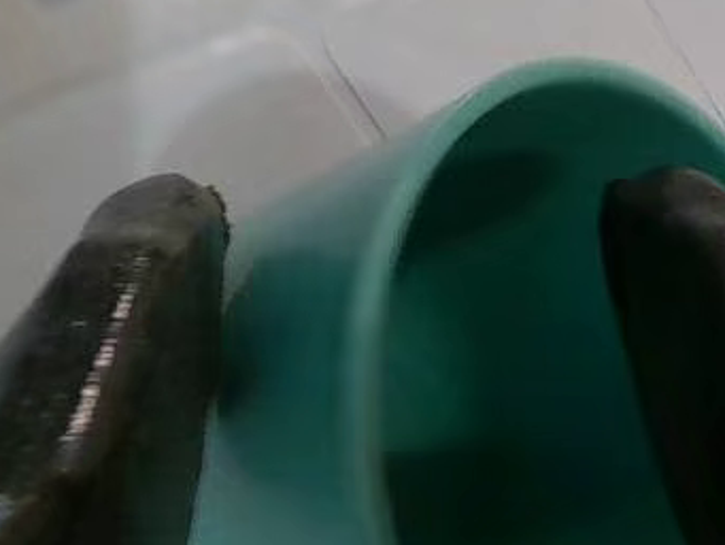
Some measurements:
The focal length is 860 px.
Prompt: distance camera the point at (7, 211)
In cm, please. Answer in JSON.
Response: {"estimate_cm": 15.8}

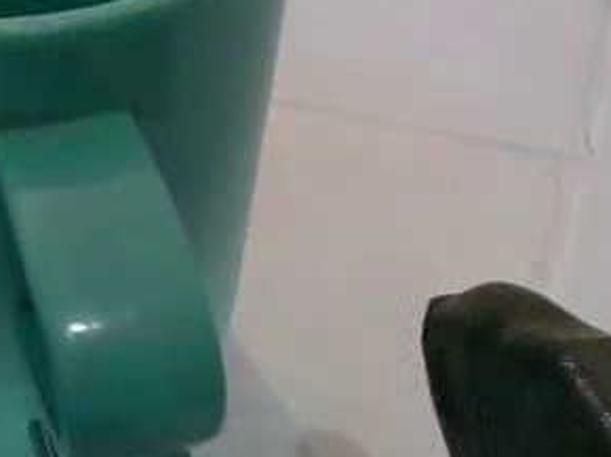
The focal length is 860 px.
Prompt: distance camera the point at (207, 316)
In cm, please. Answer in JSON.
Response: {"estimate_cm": 7.0}

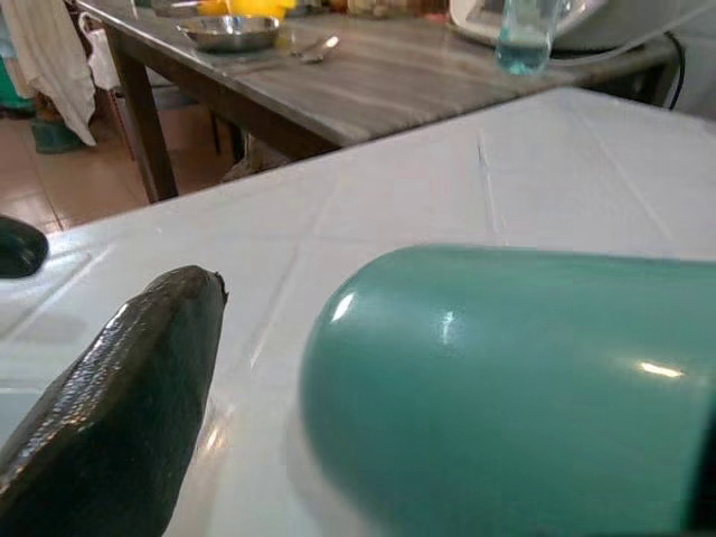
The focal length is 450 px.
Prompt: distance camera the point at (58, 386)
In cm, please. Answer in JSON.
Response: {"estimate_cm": 6.1}

